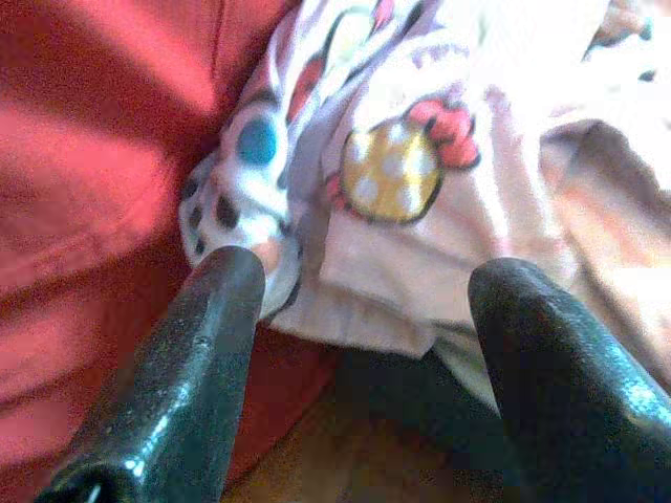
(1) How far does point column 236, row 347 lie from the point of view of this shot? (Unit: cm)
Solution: Around 7.6 cm.
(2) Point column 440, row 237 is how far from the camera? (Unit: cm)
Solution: Around 24.4 cm.
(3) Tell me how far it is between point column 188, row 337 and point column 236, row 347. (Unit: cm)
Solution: Around 1.2 cm.
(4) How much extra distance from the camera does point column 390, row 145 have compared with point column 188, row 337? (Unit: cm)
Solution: Around 17.9 cm.
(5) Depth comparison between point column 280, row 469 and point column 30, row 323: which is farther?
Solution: Point column 280, row 469.
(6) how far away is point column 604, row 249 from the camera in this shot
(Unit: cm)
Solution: Around 23.5 cm.
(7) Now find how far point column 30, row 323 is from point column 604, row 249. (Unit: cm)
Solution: Around 30.1 cm.
